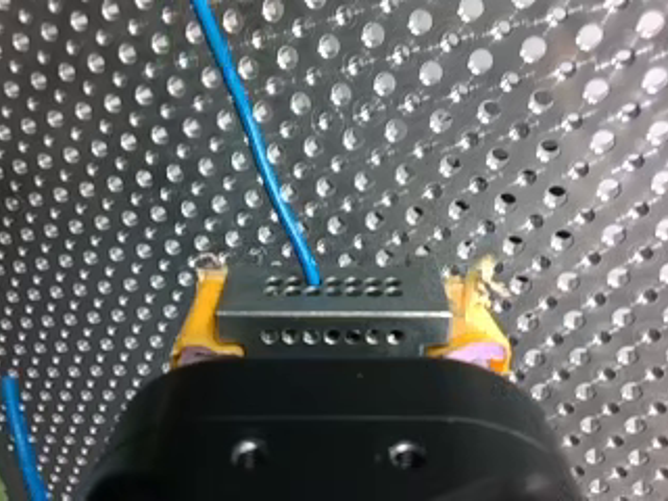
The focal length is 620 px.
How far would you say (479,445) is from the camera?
0.245 feet

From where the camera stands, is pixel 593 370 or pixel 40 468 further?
pixel 40 468

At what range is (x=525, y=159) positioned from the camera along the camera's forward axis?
255mm

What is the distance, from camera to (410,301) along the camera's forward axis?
118 millimetres

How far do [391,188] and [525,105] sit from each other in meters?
0.067

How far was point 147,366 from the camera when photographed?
39.5 cm

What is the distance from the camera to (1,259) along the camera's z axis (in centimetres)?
39.5

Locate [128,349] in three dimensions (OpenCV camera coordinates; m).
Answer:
(-0.130, 0.063, 0.393)

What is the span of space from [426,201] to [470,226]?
0.022 meters

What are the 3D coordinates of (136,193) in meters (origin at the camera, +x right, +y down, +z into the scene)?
(-0.105, -0.031, 0.334)

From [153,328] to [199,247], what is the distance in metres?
0.074

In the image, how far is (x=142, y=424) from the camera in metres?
0.079

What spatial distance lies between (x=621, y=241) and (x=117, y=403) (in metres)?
0.330

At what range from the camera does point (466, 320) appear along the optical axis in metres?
0.124

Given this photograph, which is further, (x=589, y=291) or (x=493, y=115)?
(x=589, y=291)

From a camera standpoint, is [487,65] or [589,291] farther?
[589,291]

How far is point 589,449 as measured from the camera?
31.0cm
